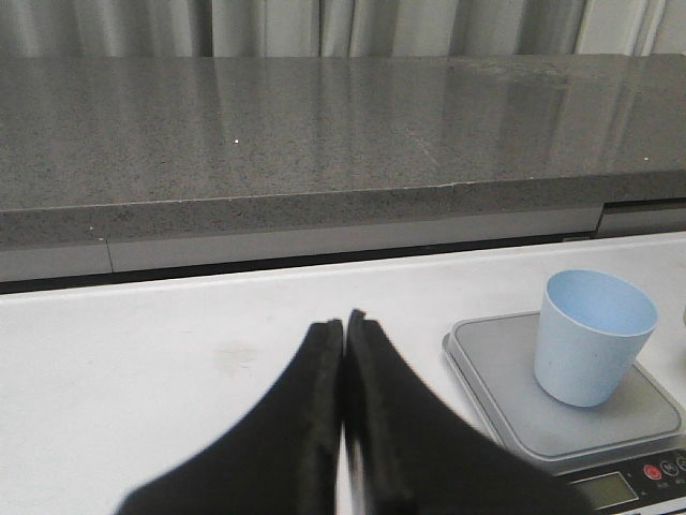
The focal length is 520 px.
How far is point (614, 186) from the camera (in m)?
0.635
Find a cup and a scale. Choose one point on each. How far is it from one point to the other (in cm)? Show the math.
Cup: at (592, 336), depth ≈ 34.8 cm
Scale: at (503, 376), depth ≈ 42.0 cm
Difference across the image ≈ 5.8 cm
Depth difference = 42.0 - 34.8 = 7.2 cm
Distance = sqrt(difference across the image^2 + depth difference^2) = sqrt(5.8^2 + 7.2^2) = 9.2 cm
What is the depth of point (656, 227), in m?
0.707
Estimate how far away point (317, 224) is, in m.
0.573
